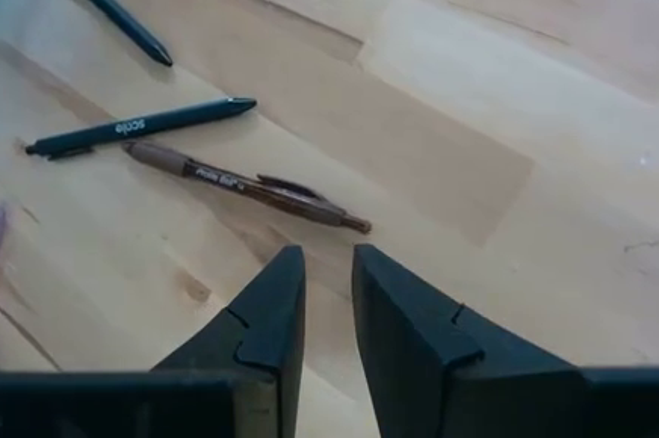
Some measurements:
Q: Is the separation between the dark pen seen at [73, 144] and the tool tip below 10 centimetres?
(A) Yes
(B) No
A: B
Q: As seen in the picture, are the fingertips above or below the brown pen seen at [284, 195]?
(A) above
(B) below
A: B
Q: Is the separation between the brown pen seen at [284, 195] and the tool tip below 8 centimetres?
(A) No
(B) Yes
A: A
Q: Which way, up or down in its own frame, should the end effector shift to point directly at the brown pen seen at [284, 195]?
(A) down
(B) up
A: A
